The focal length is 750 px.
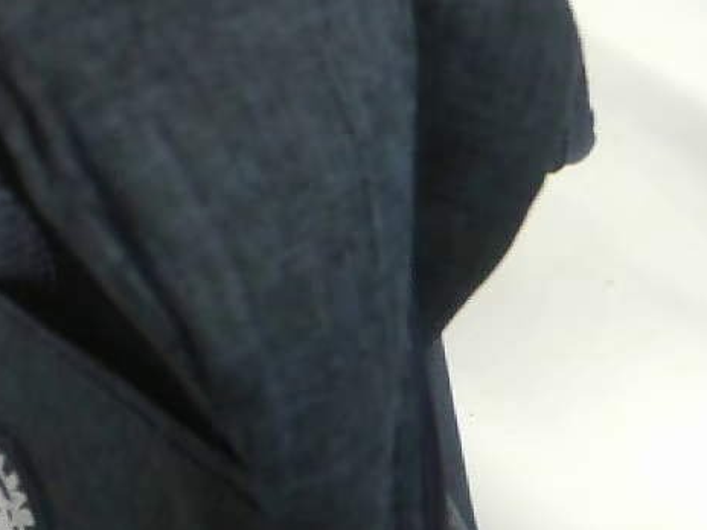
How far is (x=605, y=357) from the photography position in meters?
0.317

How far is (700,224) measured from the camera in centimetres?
39.2

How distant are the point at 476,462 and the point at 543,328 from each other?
0.248 ft

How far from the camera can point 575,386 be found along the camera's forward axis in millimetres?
303

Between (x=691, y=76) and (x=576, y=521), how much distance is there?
337 mm

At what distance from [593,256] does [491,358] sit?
0.289ft

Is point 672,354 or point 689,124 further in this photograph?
point 689,124

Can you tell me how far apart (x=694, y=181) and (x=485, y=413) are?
0.693 ft

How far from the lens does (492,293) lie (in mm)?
325

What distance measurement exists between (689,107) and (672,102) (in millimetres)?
10

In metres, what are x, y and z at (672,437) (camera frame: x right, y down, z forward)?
(0.122, 0.067, 0.297)

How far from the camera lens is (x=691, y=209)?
1.305ft

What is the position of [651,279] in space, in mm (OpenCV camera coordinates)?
(136, 7, 355)

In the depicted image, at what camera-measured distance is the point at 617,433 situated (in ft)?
0.958

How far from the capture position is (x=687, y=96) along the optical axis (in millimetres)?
474

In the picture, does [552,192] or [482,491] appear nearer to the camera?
[482,491]

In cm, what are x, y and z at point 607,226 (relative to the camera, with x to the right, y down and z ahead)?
(12.3, -1.9, 37.3)

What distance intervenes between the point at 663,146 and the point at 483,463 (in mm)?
245

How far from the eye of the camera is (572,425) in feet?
0.949

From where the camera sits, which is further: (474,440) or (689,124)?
(689,124)

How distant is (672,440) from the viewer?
296 mm
